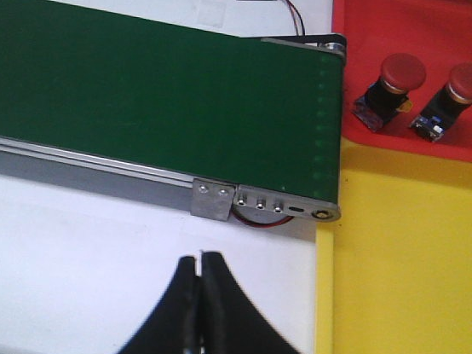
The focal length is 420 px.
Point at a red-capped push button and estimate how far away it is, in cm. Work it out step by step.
Position in the image: (402, 71)
Edge pixels: (381, 72), (425, 72)
Apparent span = 425 - 381 = 44 px
Real span ≈ 3.7 cm
Distance = focal length × real span / apparent span = 420 × 3.7 / 44 = 35.3 cm
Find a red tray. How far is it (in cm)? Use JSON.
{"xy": [419, 16], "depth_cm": 50.1}
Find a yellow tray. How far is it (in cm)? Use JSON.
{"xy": [400, 278], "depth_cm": 36.0}
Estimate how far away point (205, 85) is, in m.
0.359
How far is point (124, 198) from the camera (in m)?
0.383
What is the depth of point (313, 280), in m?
0.356
